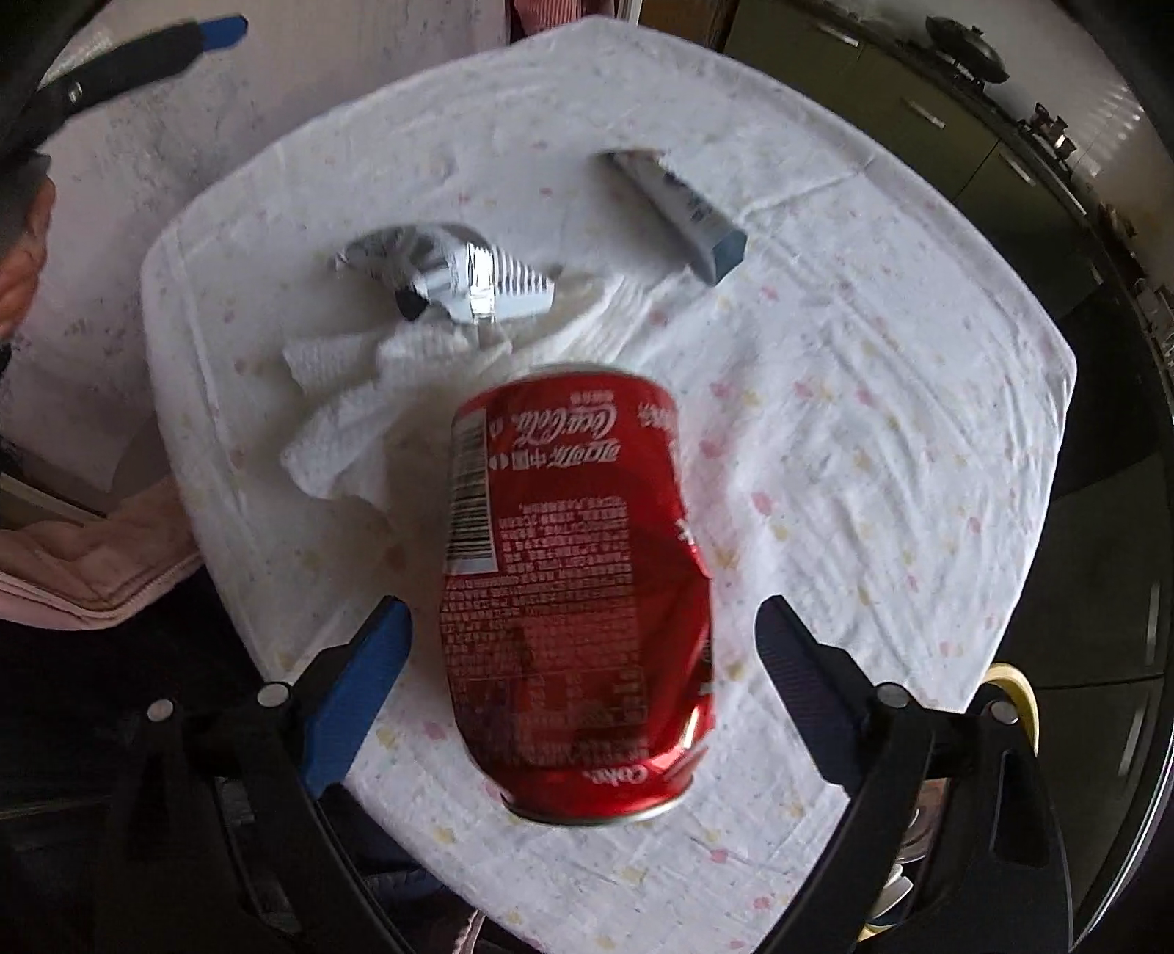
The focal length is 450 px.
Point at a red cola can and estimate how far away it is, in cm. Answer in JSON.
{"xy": [577, 577], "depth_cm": 9.7}
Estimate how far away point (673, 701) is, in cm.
8.8
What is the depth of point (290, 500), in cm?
14.8
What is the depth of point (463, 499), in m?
0.10
